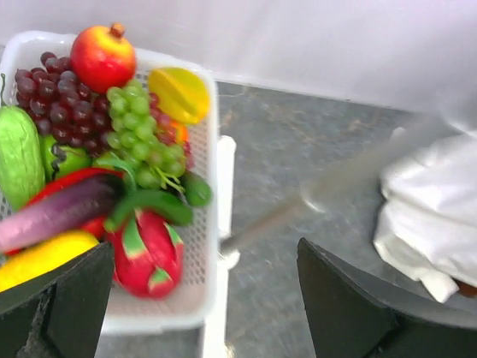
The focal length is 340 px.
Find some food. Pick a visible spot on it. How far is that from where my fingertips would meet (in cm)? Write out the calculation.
Where the fingertips would meet: at (204, 248), depth ≈ 14.9 cm
Food: at (103, 60), depth ≈ 37.1 cm
Forward = object depth - fingertip depth = 37.1 - 14.9 = 22.2 cm
Right of the fingertips ≈ -11.5 cm
Down from the fingertips ≈ -18.1 cm
Straight-line distance = sqrt(forward^2 + right^2 + down^2) = sqrt(22.2^2 + (-11.5)^2 + (-18.1)^2) = 30.9 cm
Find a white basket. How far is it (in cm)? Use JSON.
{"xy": [130, 314], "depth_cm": 35.9}
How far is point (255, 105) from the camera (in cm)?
60.8
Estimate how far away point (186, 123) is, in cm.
43.2
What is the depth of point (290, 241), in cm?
54.6
